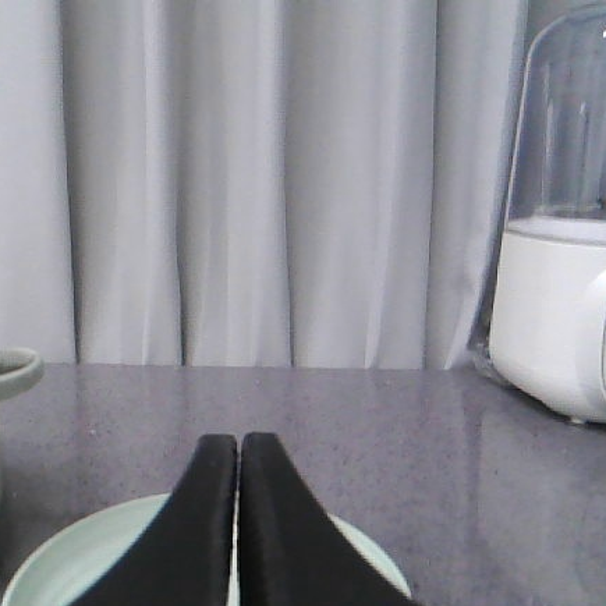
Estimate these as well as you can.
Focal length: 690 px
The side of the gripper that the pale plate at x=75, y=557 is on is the left.
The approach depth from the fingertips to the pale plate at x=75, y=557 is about 20.8 centimeters.
